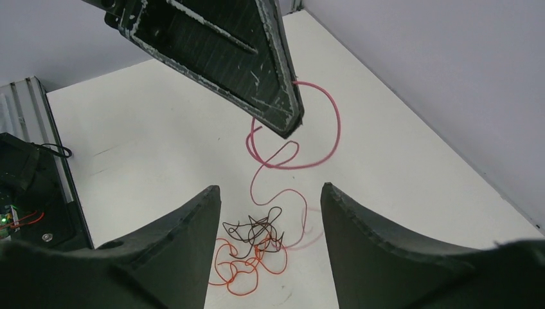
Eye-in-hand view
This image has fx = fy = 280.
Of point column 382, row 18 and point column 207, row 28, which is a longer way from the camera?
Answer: Point column 382, row 18.
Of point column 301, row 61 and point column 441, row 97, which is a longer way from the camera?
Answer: Point column 301, row 61.
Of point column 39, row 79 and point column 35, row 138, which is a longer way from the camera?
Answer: Point column 39, row 79.
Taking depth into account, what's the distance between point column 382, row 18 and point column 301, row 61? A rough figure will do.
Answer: 21cm.
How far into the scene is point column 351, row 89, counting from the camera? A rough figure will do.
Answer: 67cm.
